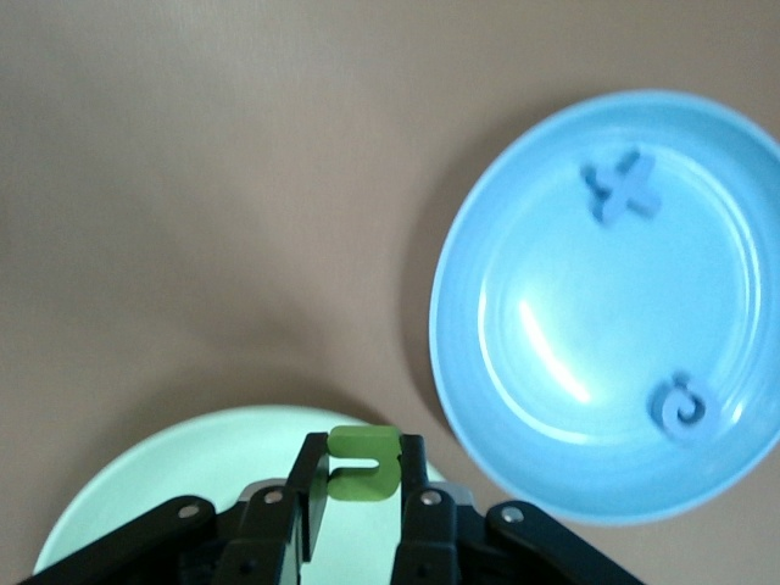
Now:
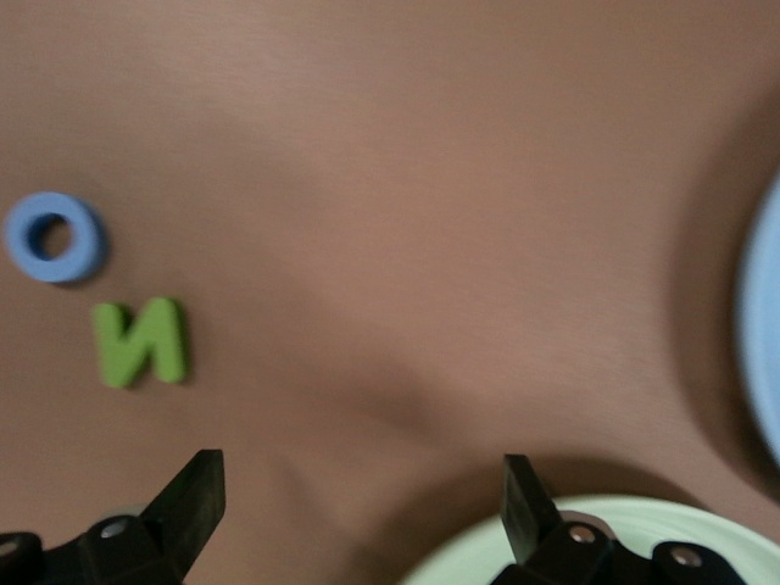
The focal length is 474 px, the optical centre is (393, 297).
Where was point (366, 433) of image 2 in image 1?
[144, 356]
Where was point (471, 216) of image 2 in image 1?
[264, 190]
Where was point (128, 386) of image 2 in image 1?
out of view
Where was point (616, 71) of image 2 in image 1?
[406, 96]
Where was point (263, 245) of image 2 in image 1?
[73, 177]
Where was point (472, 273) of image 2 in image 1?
[257, 238]
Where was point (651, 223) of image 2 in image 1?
[412, 226]
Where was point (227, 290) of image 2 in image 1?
[32, 210]
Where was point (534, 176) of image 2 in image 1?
[323, 167]
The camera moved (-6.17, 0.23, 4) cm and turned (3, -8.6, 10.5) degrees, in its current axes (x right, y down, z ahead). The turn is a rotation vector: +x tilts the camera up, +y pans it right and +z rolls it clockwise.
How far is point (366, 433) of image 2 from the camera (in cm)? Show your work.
Same point in image 1: (144, 356)
Lens distortion: small
Corrected for the turn = (144, 356) rotated by (-3, 8.6, -10.5) degrees = (242, 413)
Shift in x = 242 − 366 = -124 px
Pixels from centre = 242 − 393 = -151 px
Depth = (focal length × move right − pixels from centre × move ahead) / shift = (474 × (-6.17) − (-151) × 4) / (-124) = (-2924.58 − (-604)) / (-124) = -2320.58 / (-124) = 18.7 cm
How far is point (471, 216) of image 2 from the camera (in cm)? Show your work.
Same point in image 1: (264, 190)
Lens distortion: small
Corrected for the turn = (264, 190) rotated by (-3, 8.6, -10.5) degrees = (324, 236)
Shift in x = 324 − 471 = -147 px
Pixels from centre = 324 − 393 = -69 px
Depth = (focal length × move right − pixels from centre × move ahead) / shift = (474 × (-6.17) − (-69) × 4) / (-147) = (-2924.58 − (-276)) / (-147) = -2648.58 / (-147) = 18.0 cm
